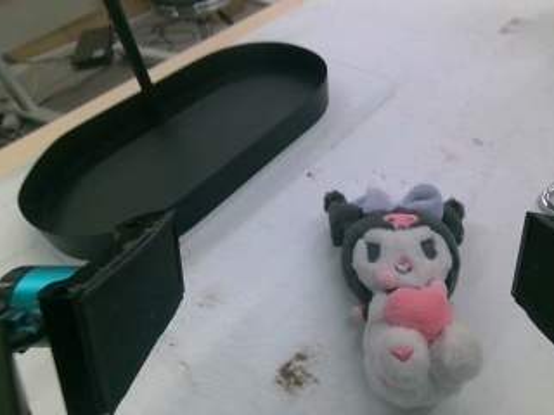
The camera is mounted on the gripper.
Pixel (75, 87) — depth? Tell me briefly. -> 189.5 centimetres.
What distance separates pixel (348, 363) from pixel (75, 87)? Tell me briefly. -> My estimate is 208.0 centimetres.
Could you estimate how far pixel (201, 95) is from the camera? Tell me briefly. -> It's about 41.3 centimetres away.
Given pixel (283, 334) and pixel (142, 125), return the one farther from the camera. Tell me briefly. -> The farther one is pixel (142, 125).
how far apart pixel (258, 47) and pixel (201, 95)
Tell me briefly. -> About 8.5 centimetres, straight-line.
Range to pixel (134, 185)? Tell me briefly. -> Looks like 32.9 centimetres.
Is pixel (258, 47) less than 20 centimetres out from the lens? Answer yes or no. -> No.
